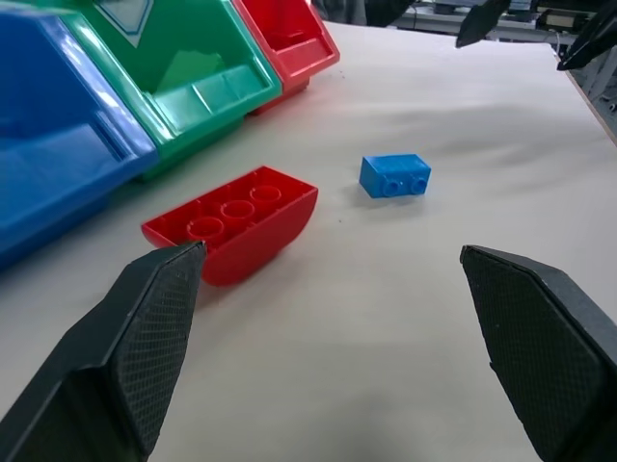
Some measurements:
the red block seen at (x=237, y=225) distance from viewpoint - 142 mm
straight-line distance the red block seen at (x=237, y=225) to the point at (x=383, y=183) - 92 mm
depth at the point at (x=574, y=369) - 62 mm
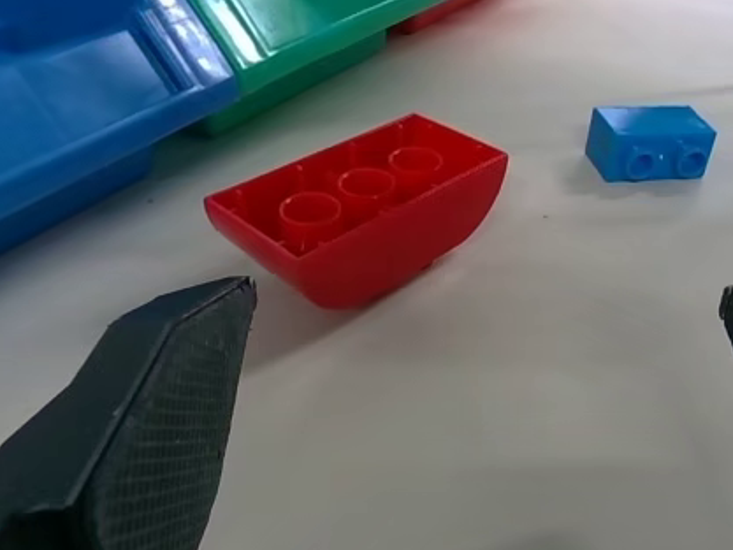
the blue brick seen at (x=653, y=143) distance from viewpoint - 195 mm
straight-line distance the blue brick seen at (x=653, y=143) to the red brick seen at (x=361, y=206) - 97 mm
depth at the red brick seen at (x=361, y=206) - 155 mm
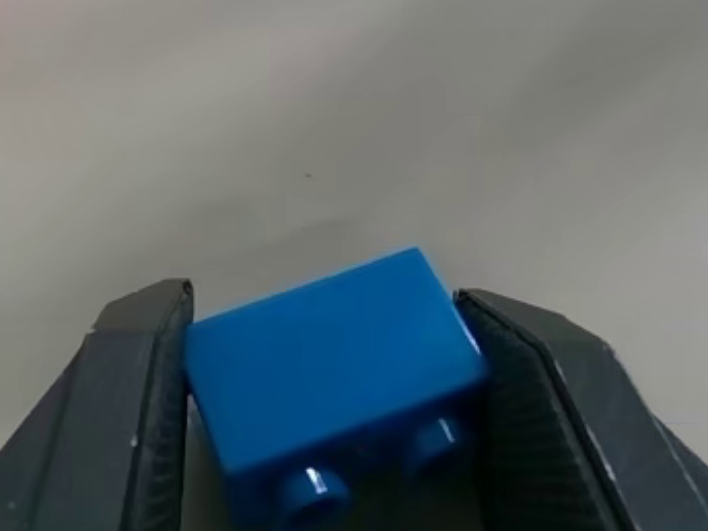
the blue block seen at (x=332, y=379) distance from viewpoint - 89 mm
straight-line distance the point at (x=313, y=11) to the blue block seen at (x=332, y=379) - 76 mm
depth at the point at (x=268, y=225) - 112 mm
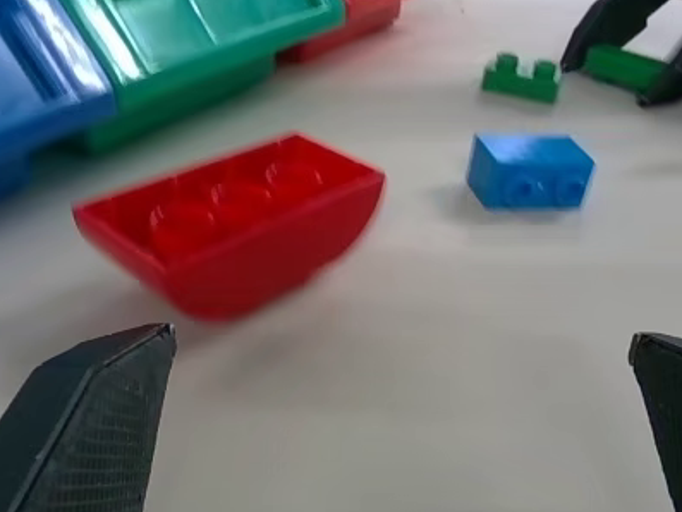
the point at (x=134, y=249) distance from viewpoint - 133 mm
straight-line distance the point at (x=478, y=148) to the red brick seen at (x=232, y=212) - 94 mm
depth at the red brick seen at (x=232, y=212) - 151 mm
